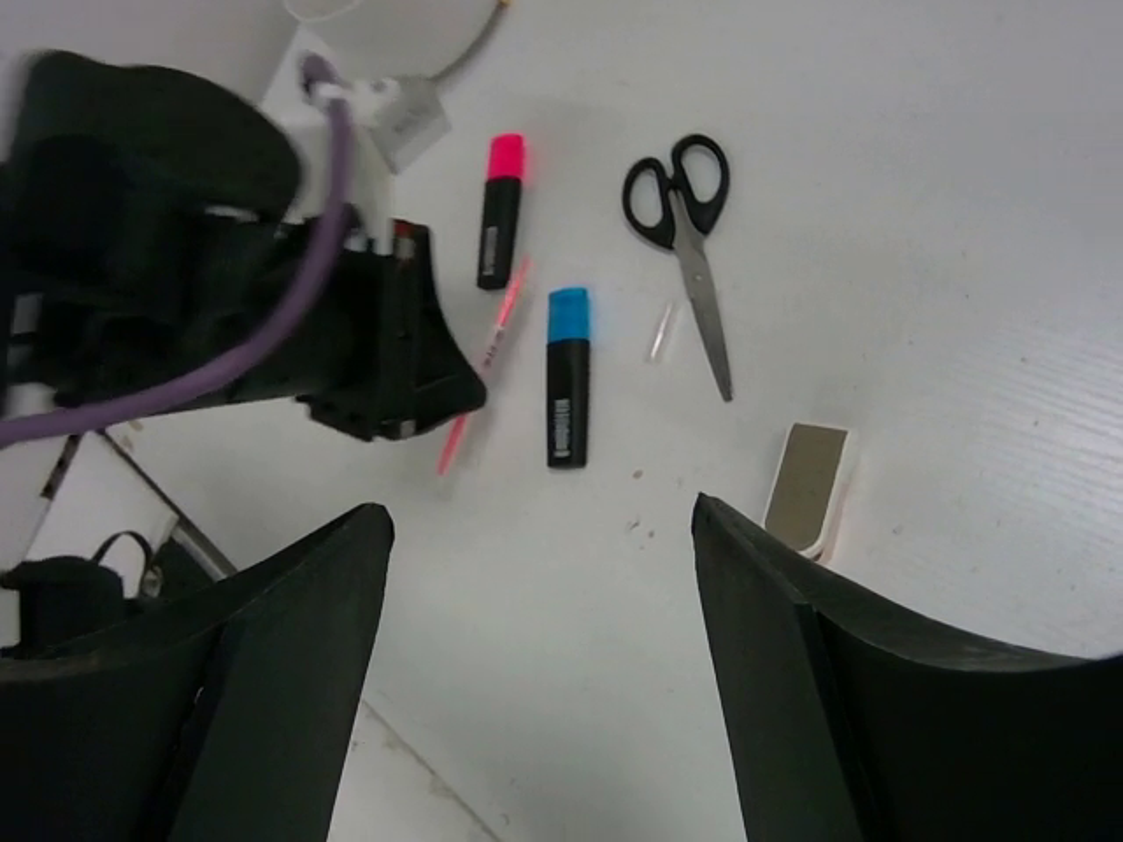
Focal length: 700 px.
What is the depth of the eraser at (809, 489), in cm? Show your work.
Physical span ≈ 2.9 cm
Endpoints: (773, 481), (843, 498)
Span in the image = √((843 − 773)² + (498 − 481)²) = 72 px
Depth = focal length × physical span / span in the image = 700 × 2.9 / 72 = 28.2 cm
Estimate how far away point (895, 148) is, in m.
0.340
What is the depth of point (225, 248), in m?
0.201
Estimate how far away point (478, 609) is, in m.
0.403
